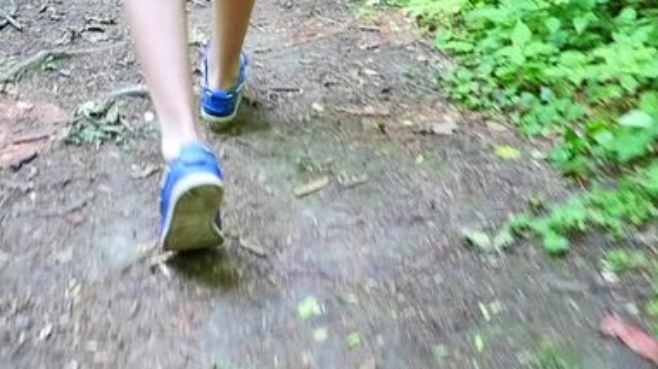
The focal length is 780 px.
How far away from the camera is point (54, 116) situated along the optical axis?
7.61 feet

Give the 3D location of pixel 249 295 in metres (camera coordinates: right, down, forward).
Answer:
(-0.17, 0.23, 1.63)

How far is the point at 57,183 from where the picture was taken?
1990mm

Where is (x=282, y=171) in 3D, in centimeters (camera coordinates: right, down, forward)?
(-13, -3, 209)

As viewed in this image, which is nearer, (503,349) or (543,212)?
(503,349)

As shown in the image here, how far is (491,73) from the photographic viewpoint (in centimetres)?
251

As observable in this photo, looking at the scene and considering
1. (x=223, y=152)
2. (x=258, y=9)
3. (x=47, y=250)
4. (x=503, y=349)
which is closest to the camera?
(x=503, y=349)

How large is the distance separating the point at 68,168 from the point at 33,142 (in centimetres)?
20

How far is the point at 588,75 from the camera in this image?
7.68 ft

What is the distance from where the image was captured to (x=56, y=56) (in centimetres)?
271

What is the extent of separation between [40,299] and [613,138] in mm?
1437

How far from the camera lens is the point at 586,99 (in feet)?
7.52

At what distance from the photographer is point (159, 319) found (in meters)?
1.56

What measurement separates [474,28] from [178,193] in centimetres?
160

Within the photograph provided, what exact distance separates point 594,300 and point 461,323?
27cm

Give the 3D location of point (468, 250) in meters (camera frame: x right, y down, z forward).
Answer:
(0.31, 0.15, 1.77)

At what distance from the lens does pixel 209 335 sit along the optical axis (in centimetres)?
152

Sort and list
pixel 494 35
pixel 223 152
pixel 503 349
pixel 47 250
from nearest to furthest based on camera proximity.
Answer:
pixel 503 349, pixel 47 250, pixel 223 152, pixel 494 35

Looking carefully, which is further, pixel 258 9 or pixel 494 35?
pixel 258 9

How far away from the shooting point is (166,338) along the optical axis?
151 centimetres

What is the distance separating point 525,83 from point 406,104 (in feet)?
1.20

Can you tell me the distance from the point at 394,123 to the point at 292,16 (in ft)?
3.42

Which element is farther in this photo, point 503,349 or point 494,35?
point 494,35
